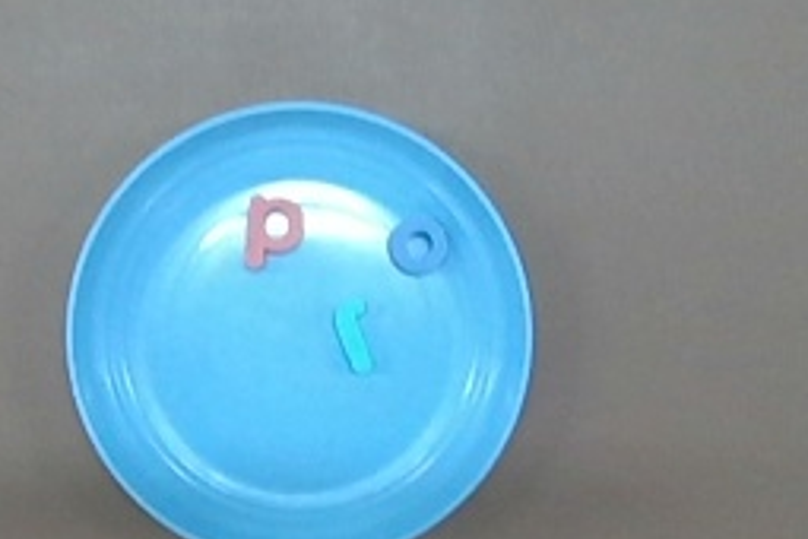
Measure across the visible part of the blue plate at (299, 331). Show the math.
Real span ≈ 19.8 cm
Opposite edges: (68, 334), (530, 334)
Apparent span = 530 - 68 = 462 px
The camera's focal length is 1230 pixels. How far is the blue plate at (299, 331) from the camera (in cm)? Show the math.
Depth = focal length · real span / apparent span = 1230 · 19.8 / 462 = 52.7 cm
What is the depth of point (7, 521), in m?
0.563
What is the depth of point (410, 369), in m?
0.544
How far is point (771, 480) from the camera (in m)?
0.558
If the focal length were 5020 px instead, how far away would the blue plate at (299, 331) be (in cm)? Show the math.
Depth = focal length · real span / apparent span = 5020 · 19.8 / 462 = 215.1 cm
